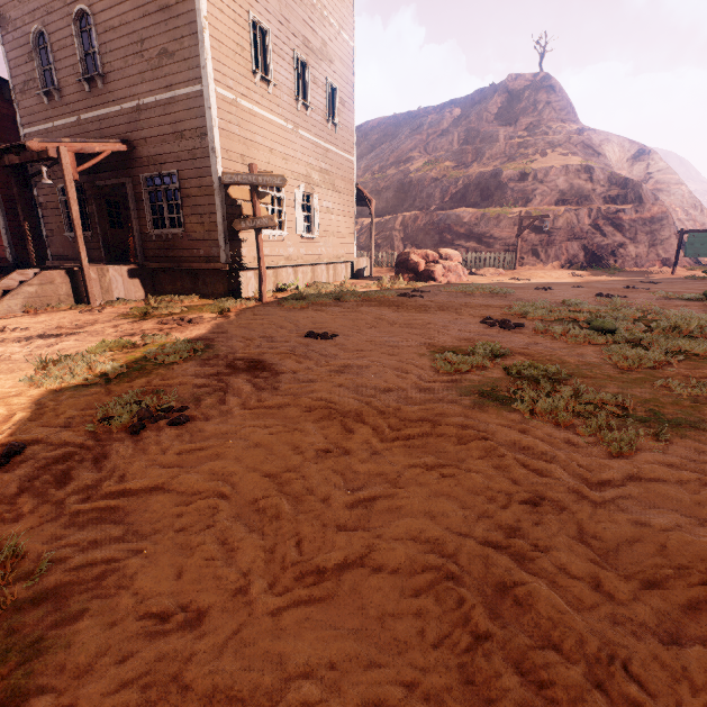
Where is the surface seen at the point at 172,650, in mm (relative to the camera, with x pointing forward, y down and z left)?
(1367, 1122, 684)

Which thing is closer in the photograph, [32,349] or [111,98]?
[32,349]

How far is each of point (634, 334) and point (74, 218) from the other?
39.1 feet

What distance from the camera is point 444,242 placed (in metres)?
23.4

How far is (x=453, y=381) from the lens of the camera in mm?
4140

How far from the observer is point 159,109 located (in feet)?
29.6

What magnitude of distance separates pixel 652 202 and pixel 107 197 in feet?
96.4

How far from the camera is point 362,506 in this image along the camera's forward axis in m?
2.14

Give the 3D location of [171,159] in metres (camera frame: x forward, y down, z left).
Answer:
(9.23, -5.00, 4.68)

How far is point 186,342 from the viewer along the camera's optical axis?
18.3 ft

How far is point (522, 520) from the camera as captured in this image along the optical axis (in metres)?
2.01

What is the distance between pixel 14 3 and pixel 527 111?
4412 centimetres

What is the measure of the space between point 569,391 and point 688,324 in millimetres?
4926

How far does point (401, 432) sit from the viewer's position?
115 inches

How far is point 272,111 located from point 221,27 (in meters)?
2.17

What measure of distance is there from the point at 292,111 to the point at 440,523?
1261cm

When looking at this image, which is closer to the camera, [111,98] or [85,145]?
[85,145]

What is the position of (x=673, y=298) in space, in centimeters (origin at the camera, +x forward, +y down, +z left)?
(1009, -155, -901)

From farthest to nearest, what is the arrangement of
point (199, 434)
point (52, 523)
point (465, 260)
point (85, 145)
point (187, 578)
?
1. point (465, 260)
2. point (85, 145)
3. point (199, 434)
4. point (52, 523)
5. point (187, 578)

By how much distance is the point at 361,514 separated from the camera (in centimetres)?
208

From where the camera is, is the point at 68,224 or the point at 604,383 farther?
the point at 68,224

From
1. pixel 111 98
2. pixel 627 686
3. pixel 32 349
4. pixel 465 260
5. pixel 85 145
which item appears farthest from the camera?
pixel 465 260

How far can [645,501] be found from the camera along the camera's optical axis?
2.17 meters
